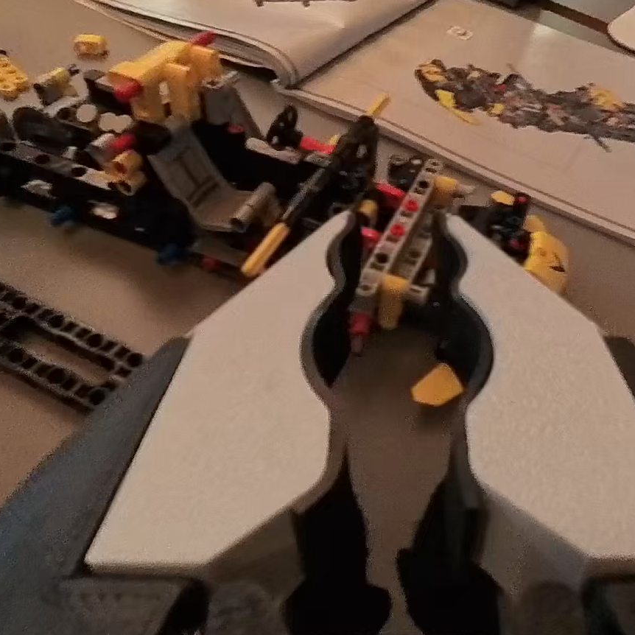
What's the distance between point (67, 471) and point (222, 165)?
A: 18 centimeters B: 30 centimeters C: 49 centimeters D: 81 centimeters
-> A
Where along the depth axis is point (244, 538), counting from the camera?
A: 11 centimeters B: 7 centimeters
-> B
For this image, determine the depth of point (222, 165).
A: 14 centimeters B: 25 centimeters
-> B
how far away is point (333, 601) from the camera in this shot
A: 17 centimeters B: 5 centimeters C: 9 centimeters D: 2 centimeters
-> A
